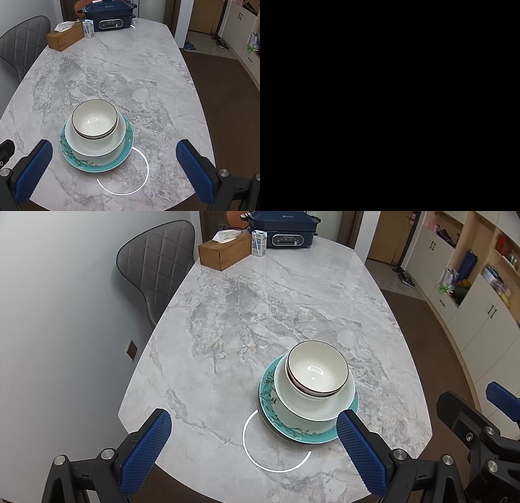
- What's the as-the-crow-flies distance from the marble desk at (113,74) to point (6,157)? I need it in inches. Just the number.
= 21.7
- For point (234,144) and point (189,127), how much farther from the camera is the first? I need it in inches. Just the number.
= 30.9
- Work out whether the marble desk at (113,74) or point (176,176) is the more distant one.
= marble desk at (113,74)
